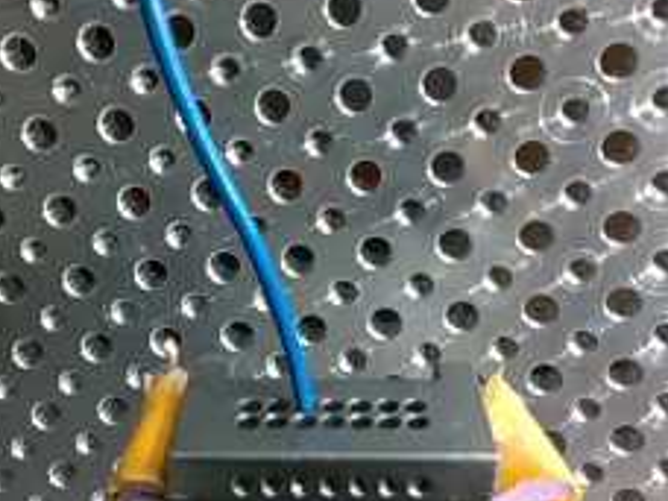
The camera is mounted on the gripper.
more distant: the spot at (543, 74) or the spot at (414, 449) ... spot at (543, 74)
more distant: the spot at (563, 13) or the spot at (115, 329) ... spot at (115, 329)
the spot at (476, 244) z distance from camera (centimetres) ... 22.2
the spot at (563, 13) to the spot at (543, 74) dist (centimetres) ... 1.4
